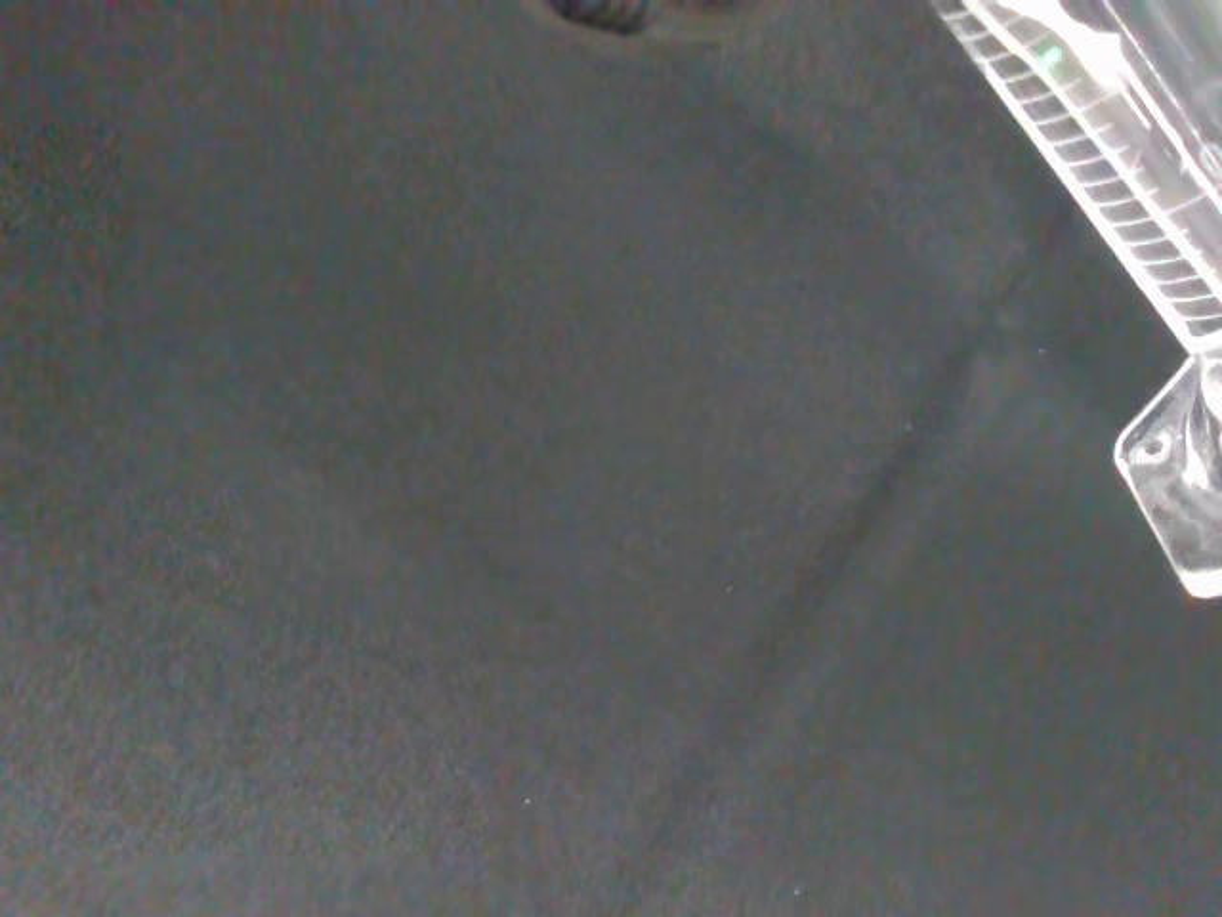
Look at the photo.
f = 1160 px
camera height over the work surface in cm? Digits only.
25.0
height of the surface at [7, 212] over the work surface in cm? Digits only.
0.0
